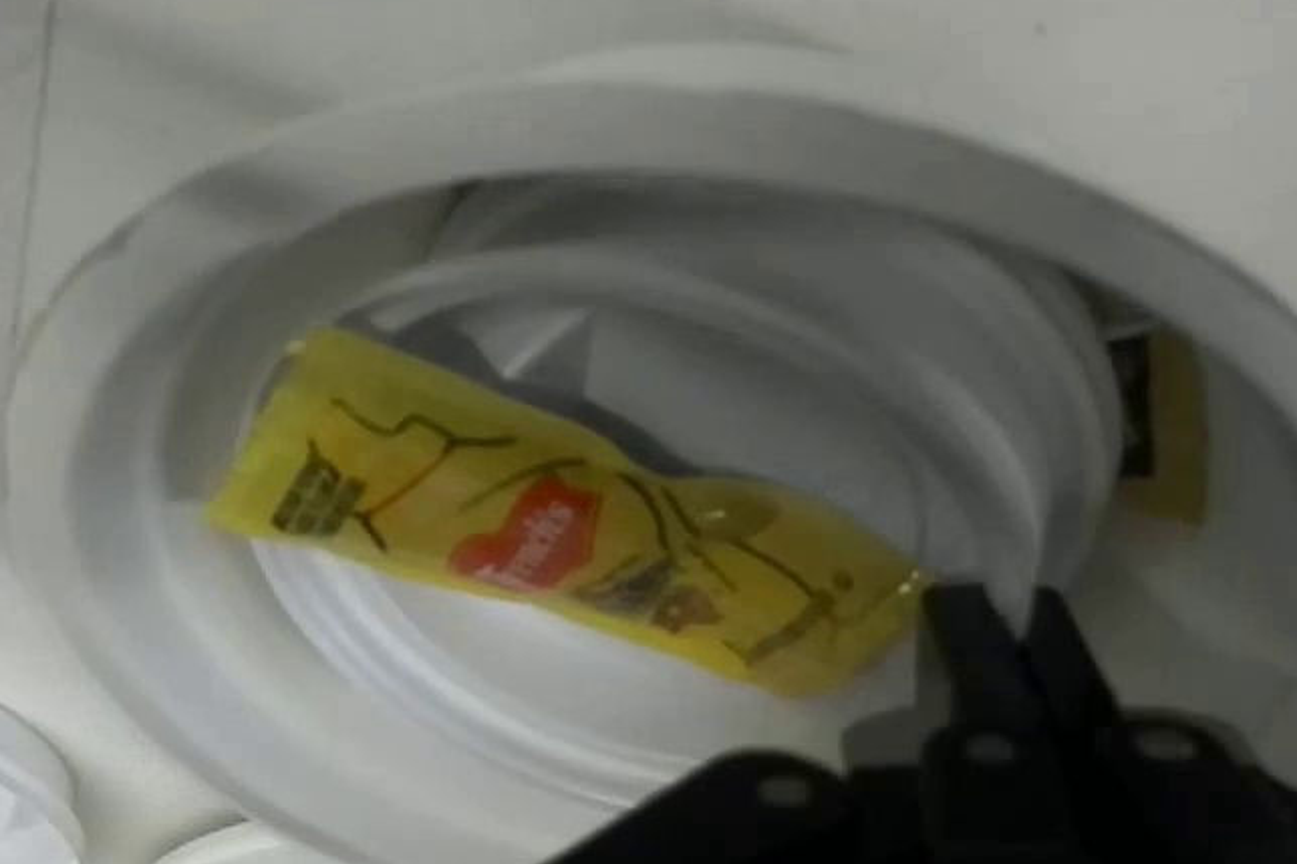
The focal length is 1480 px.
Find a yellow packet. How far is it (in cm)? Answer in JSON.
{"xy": [587, 516], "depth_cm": 16.9}
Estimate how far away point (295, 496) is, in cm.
16.4
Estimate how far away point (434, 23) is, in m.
0.165
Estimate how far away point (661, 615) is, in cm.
17.6
